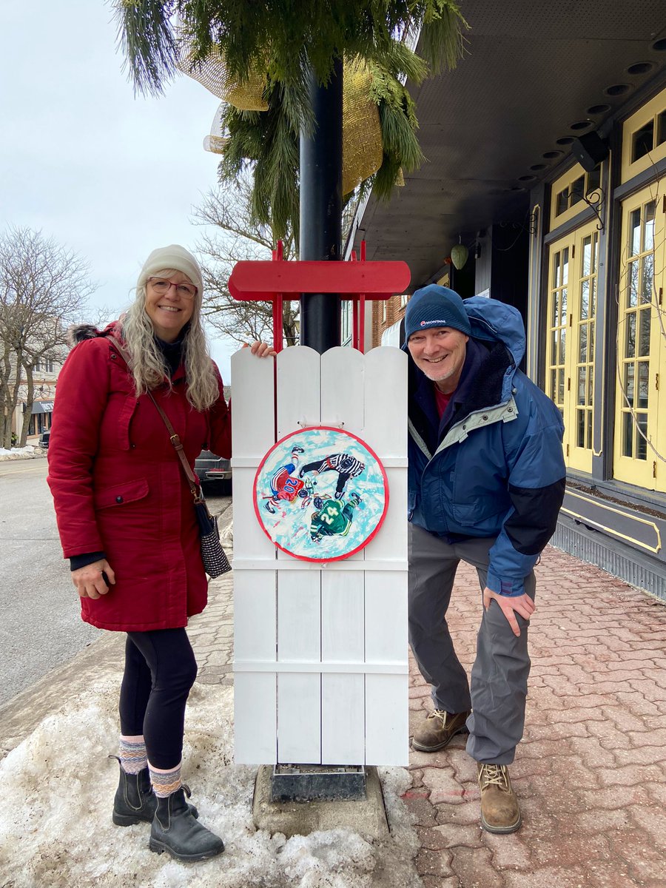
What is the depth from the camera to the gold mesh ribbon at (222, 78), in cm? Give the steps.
Edge pixels: (180, 52), (267, 101)
Actual size parallel to the image plane ~ 32.4 cm
Size in the image = sqrt((267 - 180)**2 + (101 - 52)**2) = 100 px
Focal length ~ 630 px
Depth = focal length * actual size / size in the image = 630 * 32.4 / 100 = 204.1 cm
